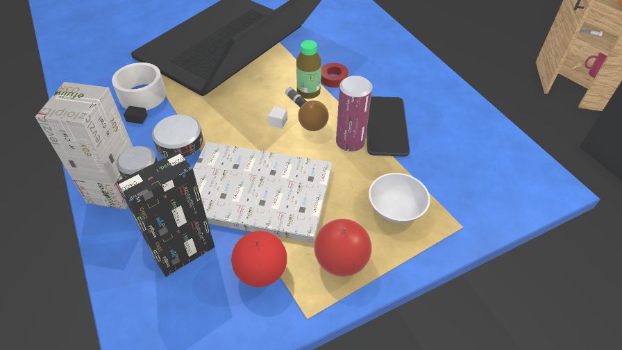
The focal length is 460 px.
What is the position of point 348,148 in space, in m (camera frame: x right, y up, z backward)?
(0.066, 0.047, -0.821)

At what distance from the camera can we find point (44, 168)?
73.40 inches

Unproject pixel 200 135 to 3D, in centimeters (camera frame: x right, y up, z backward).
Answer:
(-19.6, 7.1, -82.0)

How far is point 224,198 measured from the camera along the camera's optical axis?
73.9cm

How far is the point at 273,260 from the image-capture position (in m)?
0.62

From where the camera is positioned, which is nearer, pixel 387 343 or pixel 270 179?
pixel 270 179

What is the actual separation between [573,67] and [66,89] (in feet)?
7.72

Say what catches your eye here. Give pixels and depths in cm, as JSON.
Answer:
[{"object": "cube", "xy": [278, 117], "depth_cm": 85.0}, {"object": "book", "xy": [262, 190], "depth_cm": 75.1}, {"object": "box", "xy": [169, 212], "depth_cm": 58.6}, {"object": "bowl", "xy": [399, 197], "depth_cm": 76.0}]

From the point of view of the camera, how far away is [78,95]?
638mm

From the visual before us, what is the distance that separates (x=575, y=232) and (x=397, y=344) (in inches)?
31.72

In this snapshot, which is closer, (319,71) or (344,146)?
(344,146)

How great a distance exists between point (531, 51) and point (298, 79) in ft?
6.46

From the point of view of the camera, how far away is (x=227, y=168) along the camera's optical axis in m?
0.78

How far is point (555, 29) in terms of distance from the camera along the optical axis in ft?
7.06

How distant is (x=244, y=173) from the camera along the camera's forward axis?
77.4cm

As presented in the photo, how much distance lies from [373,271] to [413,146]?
273mm

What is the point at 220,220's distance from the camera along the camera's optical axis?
0.71 meters
